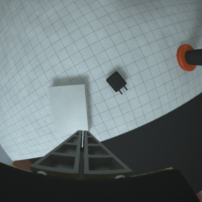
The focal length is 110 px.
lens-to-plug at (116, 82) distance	297 millimeters.
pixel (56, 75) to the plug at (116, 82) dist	186 millimeters.
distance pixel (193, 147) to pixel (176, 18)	1820 millimeters.
